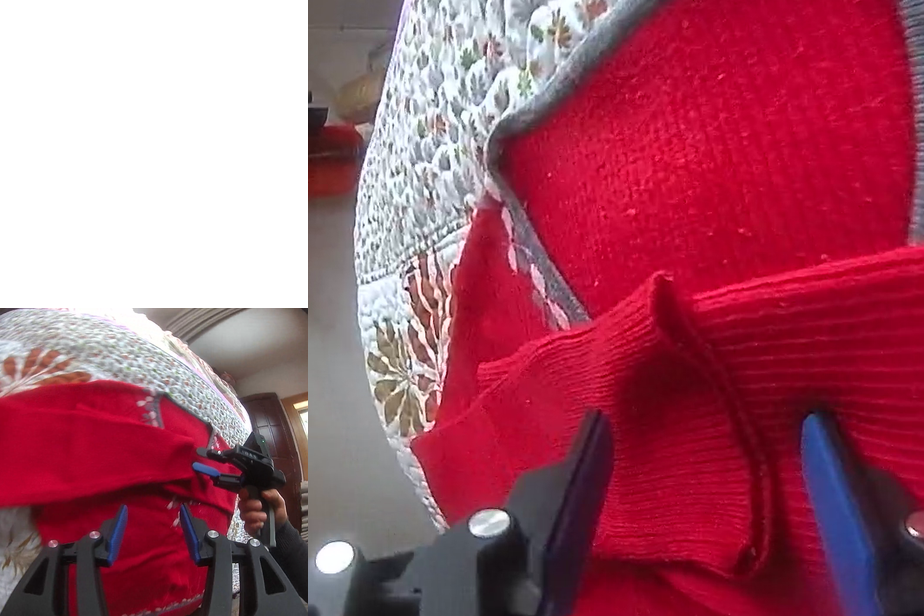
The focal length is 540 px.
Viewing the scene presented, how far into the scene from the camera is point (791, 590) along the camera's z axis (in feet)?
0.424

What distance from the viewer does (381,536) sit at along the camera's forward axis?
208.2 cm

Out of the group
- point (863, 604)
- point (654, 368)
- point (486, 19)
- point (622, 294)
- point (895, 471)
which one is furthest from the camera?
point (486, 19)

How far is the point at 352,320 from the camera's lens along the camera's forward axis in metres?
2.144

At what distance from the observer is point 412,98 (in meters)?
0.312

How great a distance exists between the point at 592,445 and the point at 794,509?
0.054 m

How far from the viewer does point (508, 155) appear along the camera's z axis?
0.201 metres

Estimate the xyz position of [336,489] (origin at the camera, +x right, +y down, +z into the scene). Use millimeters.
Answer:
(-1244, 774, 1996)

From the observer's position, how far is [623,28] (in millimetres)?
126

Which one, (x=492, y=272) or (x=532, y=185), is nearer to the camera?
(x=532, y=185)

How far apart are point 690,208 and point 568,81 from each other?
0.063 metres

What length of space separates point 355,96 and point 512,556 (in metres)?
2.481

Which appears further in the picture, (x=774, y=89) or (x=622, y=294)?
(x=622, y=294)

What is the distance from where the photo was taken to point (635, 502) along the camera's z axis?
7.03 inches

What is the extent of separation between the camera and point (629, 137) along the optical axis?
13.8 cm

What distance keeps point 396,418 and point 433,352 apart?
223 mm

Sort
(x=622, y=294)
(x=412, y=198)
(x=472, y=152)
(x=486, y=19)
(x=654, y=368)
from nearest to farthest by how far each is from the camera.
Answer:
(x=654, y=368) < (x=622, y=294) < (x=486, y=19) < (x=472, y=152) < (x=412, y=198)

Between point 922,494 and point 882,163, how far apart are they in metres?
0.064

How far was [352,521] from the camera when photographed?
2015 mm

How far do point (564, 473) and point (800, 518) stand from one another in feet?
0.203

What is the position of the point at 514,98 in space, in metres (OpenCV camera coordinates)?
(-0.042, -0.081, 0.194)

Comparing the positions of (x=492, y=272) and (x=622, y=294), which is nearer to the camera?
(x=622, y=294)

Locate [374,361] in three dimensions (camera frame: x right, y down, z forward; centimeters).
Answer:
(-29.2, 6.4, 59.5)
